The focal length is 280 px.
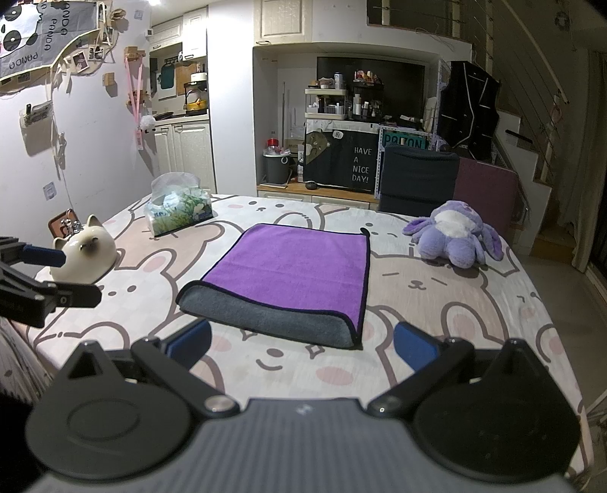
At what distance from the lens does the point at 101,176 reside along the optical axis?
3.132ft

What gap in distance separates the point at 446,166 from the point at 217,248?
1144mm

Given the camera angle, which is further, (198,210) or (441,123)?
(441,123)

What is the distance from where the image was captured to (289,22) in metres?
1.58

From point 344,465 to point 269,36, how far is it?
2.40 m

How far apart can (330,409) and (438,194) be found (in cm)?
144.0

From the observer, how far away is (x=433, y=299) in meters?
0.47

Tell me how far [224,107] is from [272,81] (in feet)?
1.72

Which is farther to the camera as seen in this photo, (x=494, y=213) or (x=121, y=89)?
(x=494, y=213)

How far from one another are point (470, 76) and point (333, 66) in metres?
1.19

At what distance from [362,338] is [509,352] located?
34.5 centimetres

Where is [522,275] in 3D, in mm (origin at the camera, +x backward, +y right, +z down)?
(-522, 520, 43)

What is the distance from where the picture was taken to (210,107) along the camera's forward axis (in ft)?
7.01

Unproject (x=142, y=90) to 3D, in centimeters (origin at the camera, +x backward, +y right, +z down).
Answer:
(-100.8, -76.7, -79.5)

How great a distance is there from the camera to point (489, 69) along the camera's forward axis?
1.38 m

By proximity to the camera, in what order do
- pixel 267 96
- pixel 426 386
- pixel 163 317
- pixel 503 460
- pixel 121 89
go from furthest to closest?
1. pixel 267 96
2. pixel 121 89
3. pixel 163 317
4. pixel 426 386
5. pixel 503 460

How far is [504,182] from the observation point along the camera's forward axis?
5.294 ft

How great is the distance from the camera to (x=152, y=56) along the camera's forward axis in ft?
7.27

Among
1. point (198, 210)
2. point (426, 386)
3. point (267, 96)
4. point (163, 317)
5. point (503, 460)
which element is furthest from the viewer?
point (267, 96)

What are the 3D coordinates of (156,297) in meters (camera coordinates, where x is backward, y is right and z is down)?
(-0.468, -0.272, 0.073)

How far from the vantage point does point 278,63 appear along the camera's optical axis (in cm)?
218.8

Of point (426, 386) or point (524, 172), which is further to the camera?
point (524, 172)

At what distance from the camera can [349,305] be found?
45.9cm
